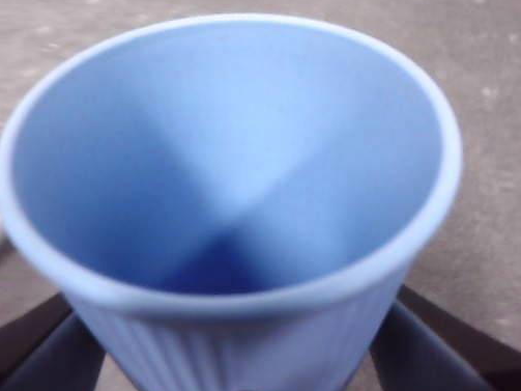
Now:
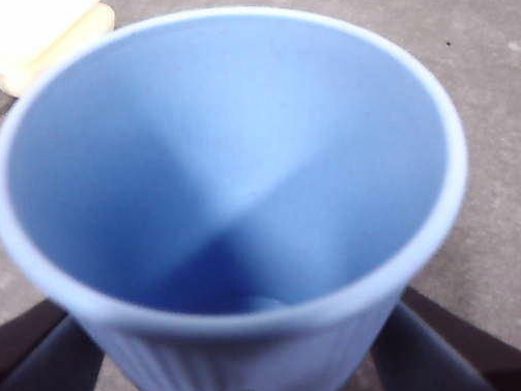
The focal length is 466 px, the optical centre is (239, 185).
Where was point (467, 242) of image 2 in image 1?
[459, 261]
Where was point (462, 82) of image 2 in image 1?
hidden
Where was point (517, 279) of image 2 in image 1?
[497, 287]
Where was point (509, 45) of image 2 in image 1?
[485, 89]
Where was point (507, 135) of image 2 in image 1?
[486, 170]
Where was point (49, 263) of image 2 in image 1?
on the gripper
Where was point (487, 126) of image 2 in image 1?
[470, 163]
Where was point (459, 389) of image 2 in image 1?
on the gripper
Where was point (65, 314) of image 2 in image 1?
on the gripper
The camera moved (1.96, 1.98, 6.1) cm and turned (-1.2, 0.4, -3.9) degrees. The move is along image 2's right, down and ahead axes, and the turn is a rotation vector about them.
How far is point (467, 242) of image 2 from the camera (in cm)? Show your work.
Same point in image 1: (459, 261)
Lens distortion: small
With the camera's turn undone = (459, 261) rotated by (1.2, -0.4, 3.9) degrees = (449, 265)
Disparity in y = 265 - 242 = 23 px
Pixels from centre = 265 - 185 = 80 px
Depth = (focal length * move down - pixels from centre * move ahead) / disparity = (466 * 1.98 - 80 * 6.1) / 23 = (922.68 - 488) / 23 = 434.68 / 23 = 18.9 cm
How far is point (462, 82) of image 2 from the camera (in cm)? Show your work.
Same point in image 1: hidden, so can't triangulate
Estimated depth ≈ 26.2 cm
